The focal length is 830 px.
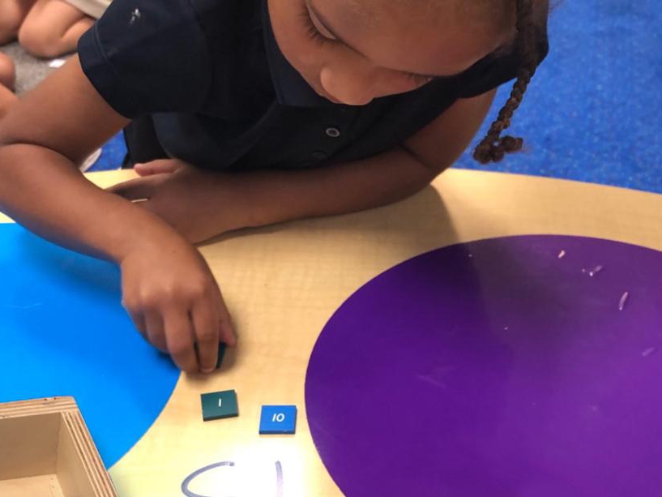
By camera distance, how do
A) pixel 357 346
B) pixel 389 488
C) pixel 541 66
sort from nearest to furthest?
pixel 389 488 → pixel 357 346 → pixel 541 66

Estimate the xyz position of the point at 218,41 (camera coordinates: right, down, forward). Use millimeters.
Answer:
(-78, -144, 572)

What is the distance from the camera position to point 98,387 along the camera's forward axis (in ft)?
1.64

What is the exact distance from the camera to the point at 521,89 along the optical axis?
19.8 inches

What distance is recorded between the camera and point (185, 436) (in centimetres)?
48

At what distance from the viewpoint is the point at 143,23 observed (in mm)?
550

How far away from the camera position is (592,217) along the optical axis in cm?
66

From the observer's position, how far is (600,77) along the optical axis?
1597 millimetres

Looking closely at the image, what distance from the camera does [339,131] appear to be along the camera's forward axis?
0.65 meters

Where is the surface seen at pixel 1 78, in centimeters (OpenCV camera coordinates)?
(-62, -32, 152)

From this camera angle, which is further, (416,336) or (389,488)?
(416,336)

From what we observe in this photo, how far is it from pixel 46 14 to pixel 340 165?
3.73 ft

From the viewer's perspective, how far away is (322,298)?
0.58 meters

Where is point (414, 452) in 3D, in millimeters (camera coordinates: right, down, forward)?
(48, 117, 479)

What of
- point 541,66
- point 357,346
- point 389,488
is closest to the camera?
point 389,488

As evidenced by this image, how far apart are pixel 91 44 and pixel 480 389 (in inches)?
13.5

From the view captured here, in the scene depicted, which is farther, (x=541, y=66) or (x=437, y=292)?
(x=541, y=66)

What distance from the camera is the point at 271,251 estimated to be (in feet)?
2.02

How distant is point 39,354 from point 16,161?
0.14 meters

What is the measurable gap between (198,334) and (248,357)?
0.14 feet

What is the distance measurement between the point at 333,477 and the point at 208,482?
0.07 meters

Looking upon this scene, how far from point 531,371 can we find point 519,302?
66 mm
